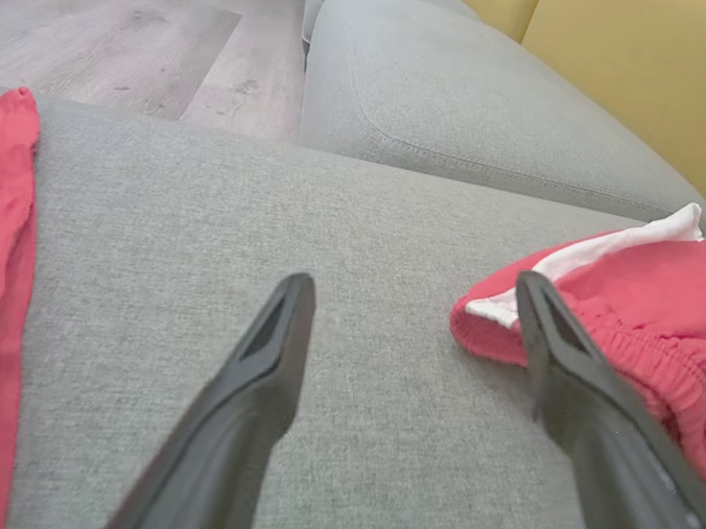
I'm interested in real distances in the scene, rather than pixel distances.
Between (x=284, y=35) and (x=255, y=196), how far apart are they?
1.950 meters

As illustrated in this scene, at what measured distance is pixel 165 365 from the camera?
18.0cm

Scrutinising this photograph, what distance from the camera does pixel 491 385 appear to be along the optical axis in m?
0.205

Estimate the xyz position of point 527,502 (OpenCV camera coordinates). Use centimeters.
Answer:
(5.9, 8.1, 16.8)

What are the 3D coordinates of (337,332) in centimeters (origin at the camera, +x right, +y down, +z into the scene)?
(-0.5, 2.8, 21.0)

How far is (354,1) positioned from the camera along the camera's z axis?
3.735ft

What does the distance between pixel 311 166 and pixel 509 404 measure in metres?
0.216

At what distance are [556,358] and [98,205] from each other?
0.227 m

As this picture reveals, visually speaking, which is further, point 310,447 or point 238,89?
point 238,89

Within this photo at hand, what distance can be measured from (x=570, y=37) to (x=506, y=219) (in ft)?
3.749

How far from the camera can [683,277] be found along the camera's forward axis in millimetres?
242

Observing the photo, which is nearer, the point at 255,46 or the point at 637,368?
the point at 637,368

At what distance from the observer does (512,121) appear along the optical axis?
639 mm

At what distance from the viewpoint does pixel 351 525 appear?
0.495 feet

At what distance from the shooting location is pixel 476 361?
0.214m

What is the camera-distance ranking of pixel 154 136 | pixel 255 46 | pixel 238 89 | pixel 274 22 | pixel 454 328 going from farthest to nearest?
pixel 274 22 → pixel 255 46 → pixel 238 89 → pixel 154 136 → pixel 454 328

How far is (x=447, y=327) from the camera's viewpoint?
228 millimetres

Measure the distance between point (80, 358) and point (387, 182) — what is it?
0.776 ft

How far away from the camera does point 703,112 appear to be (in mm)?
778

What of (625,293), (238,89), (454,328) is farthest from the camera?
(238,89)

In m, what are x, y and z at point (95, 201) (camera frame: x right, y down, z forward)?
(-0.117, -0.029, 0.246)

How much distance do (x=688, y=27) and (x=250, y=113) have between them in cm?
99.8

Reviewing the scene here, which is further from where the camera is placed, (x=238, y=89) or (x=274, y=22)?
(x=274, y=22)
